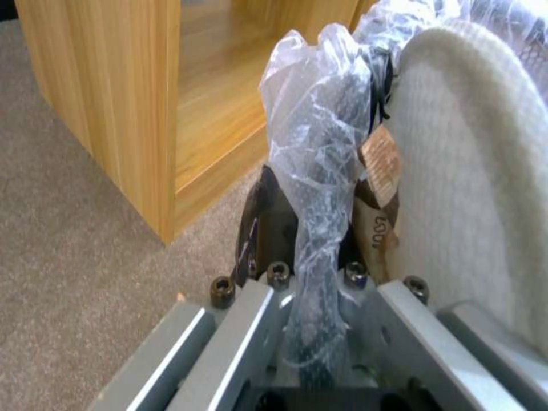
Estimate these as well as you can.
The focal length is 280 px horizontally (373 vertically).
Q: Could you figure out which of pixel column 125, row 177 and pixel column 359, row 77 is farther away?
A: pixel column 125, row 177
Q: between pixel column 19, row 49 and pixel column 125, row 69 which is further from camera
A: pixel column 19, row 49
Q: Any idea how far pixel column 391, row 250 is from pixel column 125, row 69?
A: about 37.1 cm
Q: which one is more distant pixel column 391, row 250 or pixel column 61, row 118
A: pixel column 61, row 118
